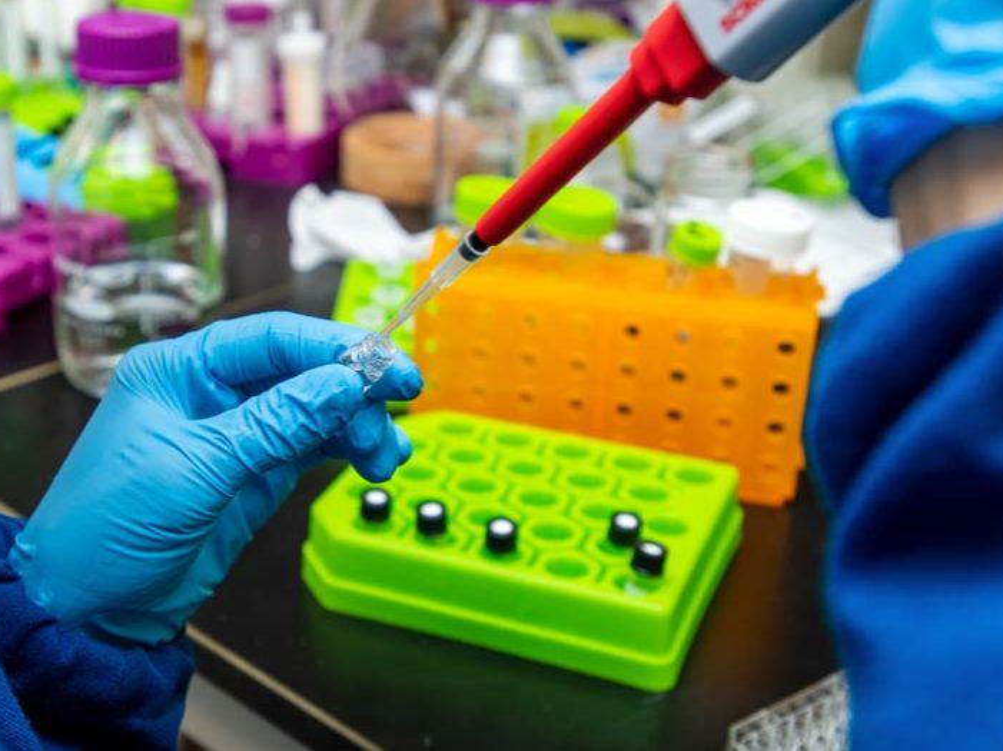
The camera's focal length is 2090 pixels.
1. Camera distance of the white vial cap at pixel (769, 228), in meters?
About 0.898m
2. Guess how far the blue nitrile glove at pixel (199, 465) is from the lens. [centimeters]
About 72.3cm
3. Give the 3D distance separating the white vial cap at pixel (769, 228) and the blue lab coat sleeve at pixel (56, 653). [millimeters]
About 366mm
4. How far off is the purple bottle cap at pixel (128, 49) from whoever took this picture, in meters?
About 0.958m
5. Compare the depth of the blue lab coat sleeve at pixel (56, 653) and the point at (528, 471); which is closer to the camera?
The blue lab coat sleeve at pixel (56, 653)
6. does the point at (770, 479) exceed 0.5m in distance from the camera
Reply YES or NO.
YES
